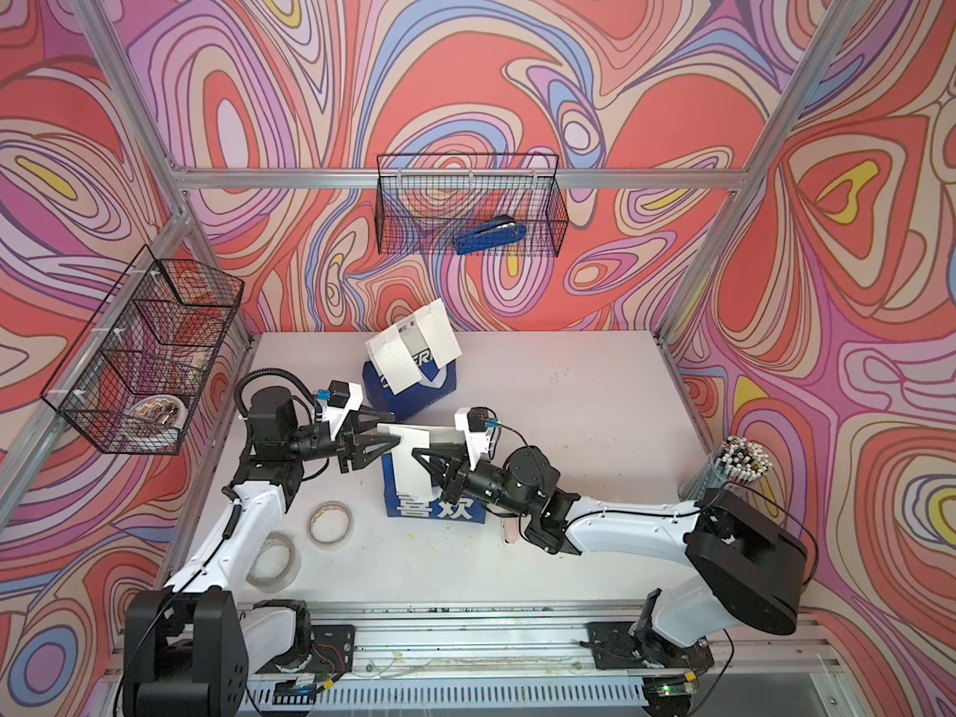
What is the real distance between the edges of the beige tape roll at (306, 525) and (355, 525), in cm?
10.2
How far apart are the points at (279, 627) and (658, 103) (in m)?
1.09
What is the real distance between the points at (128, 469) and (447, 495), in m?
0.60
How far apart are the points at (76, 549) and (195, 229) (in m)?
0.66
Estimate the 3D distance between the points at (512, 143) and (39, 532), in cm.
103.4
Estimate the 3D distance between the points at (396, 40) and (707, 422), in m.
1.07
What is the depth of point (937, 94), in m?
0.58
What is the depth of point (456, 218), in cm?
100.6
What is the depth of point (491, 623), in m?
0.79
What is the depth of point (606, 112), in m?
0.84
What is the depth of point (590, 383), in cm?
112.3
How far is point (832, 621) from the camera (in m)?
0.75
